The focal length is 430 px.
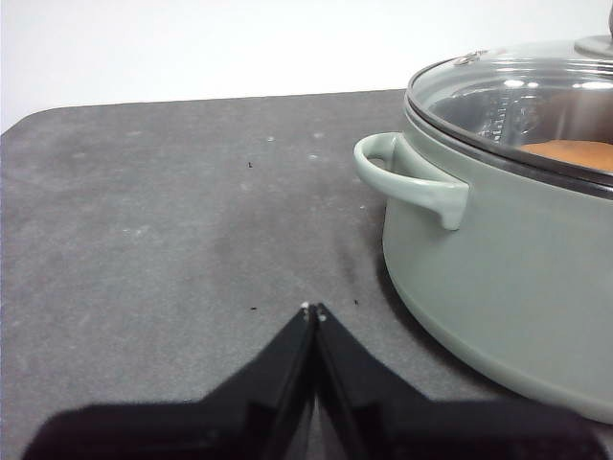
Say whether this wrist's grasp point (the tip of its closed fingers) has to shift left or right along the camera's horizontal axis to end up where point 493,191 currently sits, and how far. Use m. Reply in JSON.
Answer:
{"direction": "right", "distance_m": 0.078}

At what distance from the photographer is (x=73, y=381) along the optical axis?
0.258 m

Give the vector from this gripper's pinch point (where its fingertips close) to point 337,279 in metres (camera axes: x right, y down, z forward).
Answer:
(0.018, 0.010, 0.199)

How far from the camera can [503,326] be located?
0.685 ft

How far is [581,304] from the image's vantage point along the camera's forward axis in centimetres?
17.9

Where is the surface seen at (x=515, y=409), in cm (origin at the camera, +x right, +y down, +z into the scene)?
(2.6, 2.3, 5.6)

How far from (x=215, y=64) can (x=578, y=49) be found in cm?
57.6

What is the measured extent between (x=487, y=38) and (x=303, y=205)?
538 mm

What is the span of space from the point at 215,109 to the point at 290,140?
0.178 metres

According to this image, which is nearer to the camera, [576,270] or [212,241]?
[576,270]

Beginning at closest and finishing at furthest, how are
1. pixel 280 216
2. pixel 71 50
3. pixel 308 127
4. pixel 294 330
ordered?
pixel 294 330 → pixel 280 216 → pixel 308 127 → pixel 71 50

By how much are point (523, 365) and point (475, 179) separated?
92 mm

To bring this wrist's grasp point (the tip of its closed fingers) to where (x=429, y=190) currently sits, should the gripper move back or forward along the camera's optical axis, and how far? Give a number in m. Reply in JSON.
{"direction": "forward", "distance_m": 0.065}

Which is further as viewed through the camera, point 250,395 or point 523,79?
point 523,79

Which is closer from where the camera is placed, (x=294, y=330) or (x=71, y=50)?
(x=294, y=330)

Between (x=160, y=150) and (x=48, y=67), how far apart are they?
0.294m

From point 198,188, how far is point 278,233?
4.98 inches

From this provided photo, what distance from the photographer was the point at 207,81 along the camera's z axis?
716 millimetres

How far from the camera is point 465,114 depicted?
30.9 cm

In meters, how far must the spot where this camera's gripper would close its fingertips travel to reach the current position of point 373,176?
0.097

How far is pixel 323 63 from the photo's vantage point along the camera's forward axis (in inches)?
28.71

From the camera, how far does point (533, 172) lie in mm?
174

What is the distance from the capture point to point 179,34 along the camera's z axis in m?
0.674

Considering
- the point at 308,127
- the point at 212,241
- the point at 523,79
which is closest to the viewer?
the point at 523,79

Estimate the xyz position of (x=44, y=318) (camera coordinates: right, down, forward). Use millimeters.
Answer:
(-185, 61, 301)

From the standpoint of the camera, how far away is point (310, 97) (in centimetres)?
72.6

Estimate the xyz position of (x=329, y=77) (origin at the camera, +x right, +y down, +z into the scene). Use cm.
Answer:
(2.6, -26.2, 74.3)
